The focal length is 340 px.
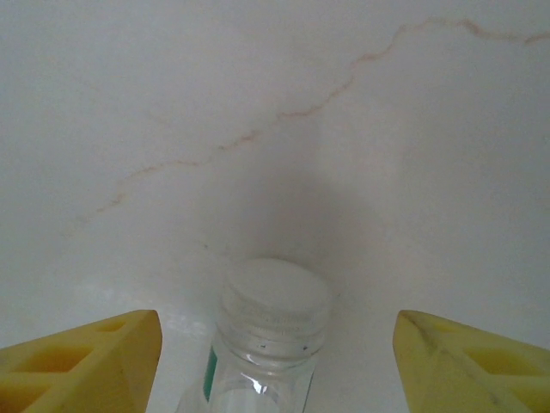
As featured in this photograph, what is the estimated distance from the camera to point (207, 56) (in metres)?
0.134

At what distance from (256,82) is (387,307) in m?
0.114

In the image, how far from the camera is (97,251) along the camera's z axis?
152mm

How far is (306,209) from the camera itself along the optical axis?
0.477 feet

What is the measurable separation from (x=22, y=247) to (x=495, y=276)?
21.4cm

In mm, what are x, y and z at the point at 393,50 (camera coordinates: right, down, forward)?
(47, -61, 131)

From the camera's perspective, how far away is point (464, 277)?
14.9 cm

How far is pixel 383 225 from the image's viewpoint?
146mm

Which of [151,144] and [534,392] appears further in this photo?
[151,144]

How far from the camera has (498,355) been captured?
7.1 cm

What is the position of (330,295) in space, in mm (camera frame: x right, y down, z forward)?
(26, 40, 153)

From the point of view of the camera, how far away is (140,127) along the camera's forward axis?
14.0 centimetres

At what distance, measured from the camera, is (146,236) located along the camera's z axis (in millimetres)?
150

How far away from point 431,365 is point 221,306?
0.094m

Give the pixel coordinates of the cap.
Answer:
[275,301]

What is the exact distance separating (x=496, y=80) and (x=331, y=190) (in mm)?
78

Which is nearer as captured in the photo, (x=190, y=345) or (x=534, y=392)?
(x=534, y=392)

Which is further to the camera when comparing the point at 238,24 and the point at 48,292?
the point at 48,292
